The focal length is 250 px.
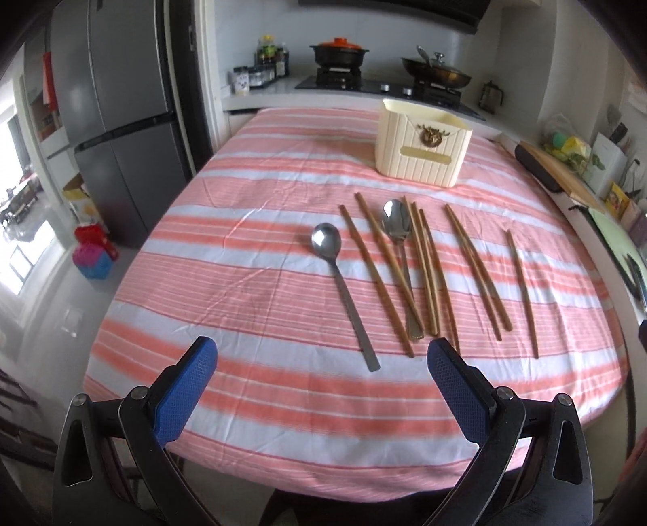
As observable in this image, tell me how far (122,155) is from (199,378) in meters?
1.238

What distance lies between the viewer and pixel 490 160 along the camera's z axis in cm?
53.8

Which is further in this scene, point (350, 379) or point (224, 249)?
point (224, 249)

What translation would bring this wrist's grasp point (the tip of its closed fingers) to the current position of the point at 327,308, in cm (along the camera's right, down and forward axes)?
(0.7, 0.6, 12.1)

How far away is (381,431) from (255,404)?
10.9cm

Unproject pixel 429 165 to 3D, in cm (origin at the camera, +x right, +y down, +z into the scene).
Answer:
(19.4, -18.3, 39.0)

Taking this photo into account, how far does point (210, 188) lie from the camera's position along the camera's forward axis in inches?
15.35

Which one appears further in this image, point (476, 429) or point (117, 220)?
point (117, 220)

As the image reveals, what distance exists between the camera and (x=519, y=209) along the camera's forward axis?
0.397 metres

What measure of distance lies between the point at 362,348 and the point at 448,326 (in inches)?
3.92

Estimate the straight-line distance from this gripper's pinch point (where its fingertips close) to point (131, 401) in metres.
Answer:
0.098

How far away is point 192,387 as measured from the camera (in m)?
0.083

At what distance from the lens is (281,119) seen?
2.038 feet

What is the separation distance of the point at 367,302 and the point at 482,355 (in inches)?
5.59

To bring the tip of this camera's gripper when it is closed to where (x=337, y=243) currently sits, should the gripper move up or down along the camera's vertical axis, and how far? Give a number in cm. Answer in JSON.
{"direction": "up", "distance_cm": 6.3}

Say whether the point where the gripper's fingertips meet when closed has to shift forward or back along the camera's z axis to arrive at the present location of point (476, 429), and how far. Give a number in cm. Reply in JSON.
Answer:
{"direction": "back", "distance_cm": 7.0}

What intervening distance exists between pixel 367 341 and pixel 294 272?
4.41 inches

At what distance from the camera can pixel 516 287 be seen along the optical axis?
273mm

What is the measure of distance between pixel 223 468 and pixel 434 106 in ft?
3.480

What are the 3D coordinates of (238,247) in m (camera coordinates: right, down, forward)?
(-0.104, -0.026, 0.303)

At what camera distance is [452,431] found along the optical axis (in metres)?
0.164

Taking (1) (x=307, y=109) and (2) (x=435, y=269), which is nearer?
(2) (x=435, y=269)

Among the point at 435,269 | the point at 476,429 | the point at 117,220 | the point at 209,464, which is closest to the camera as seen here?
the point at 476,429

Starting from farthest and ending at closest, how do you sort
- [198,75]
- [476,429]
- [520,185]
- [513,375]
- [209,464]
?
[198,75] → [520,185] → [513,375] → [209,464] → [476,429]

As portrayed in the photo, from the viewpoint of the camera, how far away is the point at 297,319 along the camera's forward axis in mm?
241

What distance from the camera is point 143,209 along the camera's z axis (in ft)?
3.386

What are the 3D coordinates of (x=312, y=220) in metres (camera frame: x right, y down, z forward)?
(-0.012, -0.065, 0.338)
